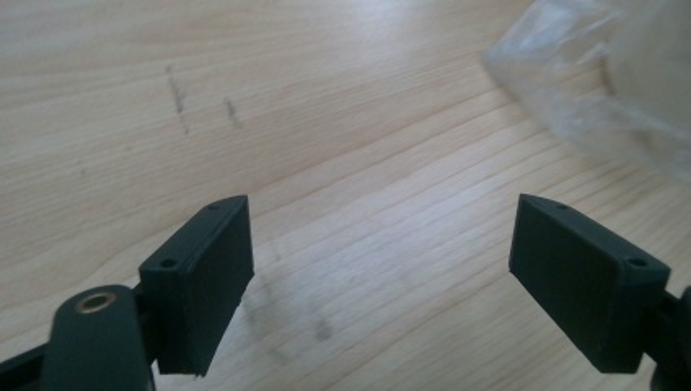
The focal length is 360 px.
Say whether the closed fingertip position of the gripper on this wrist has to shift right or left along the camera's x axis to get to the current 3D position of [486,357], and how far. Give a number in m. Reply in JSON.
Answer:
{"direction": "right", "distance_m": 0.040}

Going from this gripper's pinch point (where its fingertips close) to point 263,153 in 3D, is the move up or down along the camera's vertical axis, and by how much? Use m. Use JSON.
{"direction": "up", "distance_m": 0.026}

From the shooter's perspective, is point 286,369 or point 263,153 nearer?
point 286,369

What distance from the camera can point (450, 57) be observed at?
7.44 inches

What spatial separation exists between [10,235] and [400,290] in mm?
147

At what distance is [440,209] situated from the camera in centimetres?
14.9

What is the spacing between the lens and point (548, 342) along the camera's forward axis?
0.13 meters

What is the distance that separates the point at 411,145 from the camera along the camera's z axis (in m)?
0.16

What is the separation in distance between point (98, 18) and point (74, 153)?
0.09 meters

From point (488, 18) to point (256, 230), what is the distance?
0.18m

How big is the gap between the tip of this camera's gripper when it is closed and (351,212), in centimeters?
3.2

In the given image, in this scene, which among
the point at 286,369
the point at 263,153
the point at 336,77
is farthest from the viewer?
the point at 336,77

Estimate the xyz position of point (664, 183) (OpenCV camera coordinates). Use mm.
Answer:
(148, -6, 163)

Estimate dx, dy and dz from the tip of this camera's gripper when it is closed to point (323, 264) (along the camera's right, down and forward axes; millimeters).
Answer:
(-18, 19, 21)

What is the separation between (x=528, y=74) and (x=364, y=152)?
9.9 cm

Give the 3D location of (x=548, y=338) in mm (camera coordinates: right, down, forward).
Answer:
(75, 52, 129)

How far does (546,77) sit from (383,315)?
0.480 ft

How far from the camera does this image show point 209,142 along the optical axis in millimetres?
155

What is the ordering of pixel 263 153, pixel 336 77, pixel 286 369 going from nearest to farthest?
1. pixel 286 369
2. pixel 263 153
3. pixel 336 77

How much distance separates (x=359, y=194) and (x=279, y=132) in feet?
0.15

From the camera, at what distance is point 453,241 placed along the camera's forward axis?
143 millimetres

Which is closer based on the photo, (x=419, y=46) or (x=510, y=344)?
(x=510, y=344)

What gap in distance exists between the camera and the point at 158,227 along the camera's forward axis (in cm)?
13.6

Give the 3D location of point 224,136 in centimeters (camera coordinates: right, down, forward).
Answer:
(-5.4, -2.7, 15.7)

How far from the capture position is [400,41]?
0.19 metres

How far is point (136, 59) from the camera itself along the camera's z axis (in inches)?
6.83

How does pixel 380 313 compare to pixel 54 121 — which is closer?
pixel 380 313
